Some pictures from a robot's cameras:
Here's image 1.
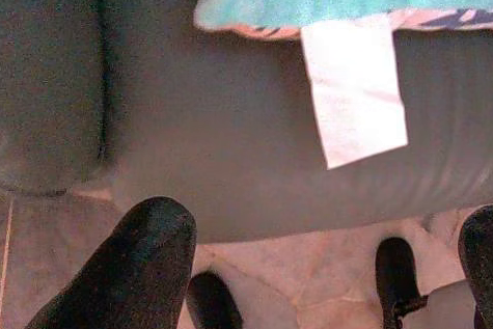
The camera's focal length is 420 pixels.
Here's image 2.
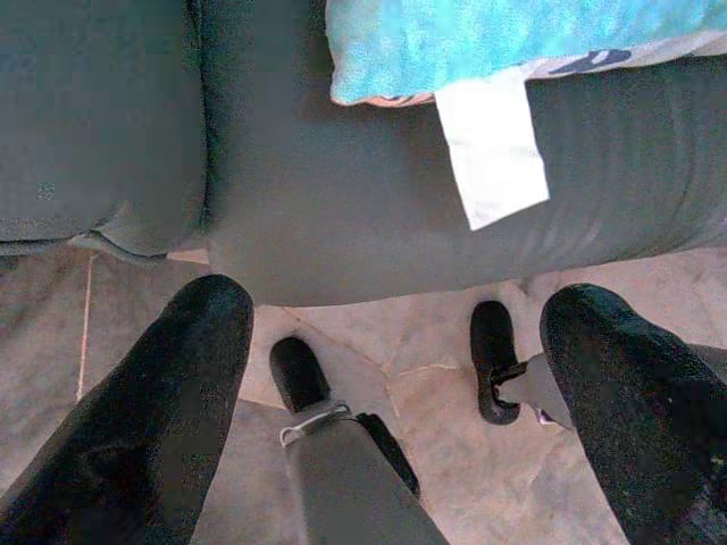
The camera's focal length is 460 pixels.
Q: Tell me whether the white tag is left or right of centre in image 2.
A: right
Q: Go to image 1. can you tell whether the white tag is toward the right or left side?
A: right
